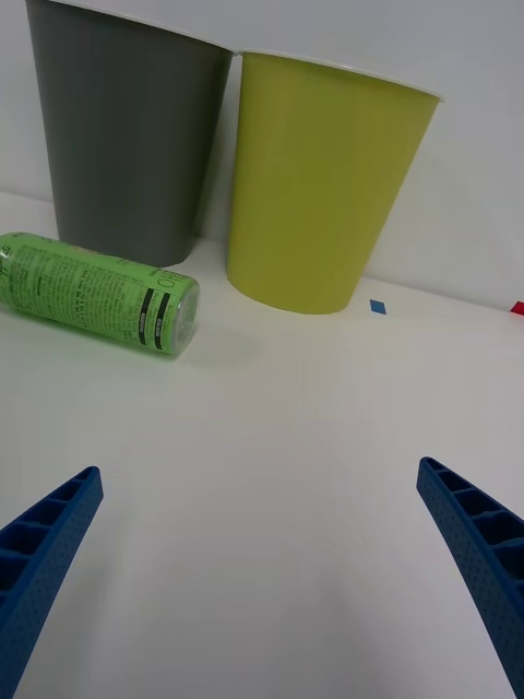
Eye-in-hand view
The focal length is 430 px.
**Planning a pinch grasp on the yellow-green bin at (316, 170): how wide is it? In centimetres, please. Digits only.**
17

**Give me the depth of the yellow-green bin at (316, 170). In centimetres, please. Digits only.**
38

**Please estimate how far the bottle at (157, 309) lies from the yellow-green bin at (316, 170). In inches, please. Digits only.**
8

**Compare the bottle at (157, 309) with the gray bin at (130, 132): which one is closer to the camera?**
bottle

